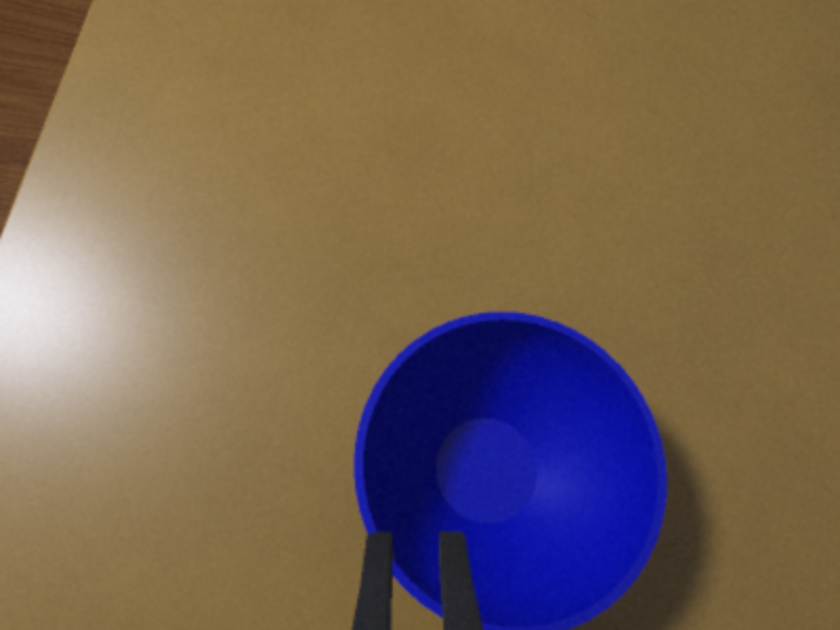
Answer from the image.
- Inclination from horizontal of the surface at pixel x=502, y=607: 65 degrees
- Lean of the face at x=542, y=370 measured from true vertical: 36 degrees
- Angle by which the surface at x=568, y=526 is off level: 47 degrees
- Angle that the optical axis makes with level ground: 72 degrees
